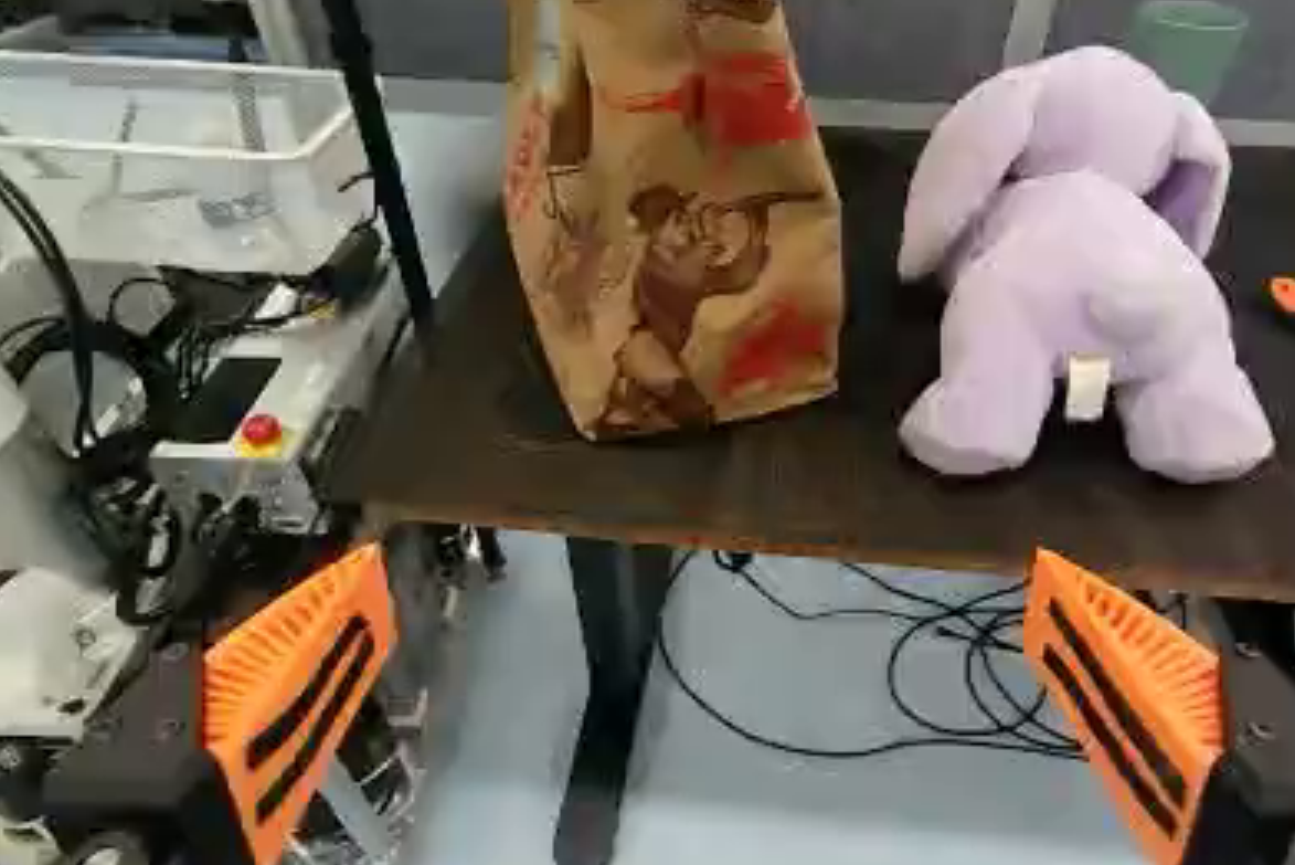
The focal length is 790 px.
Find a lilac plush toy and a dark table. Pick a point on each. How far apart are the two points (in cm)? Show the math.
Lilac plush toy: at (1087, 270), depth ≈ 45.4 cm
Dark table: at (948, 518), depth ≈ 49.4 cm
Difference in the image plane ≈ 16.3 cm
Depth difference = 49.4 - 45.4 = 4.0 cm
Distance = √(difference in the image plane² + depth difference²) = √(16.3² + 4.0²) = 16.8 cm
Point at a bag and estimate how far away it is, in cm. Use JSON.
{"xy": [670, 193], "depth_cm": 41.7}
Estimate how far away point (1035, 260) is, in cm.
47.7
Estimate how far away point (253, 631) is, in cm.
14.5
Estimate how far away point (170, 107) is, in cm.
80.3
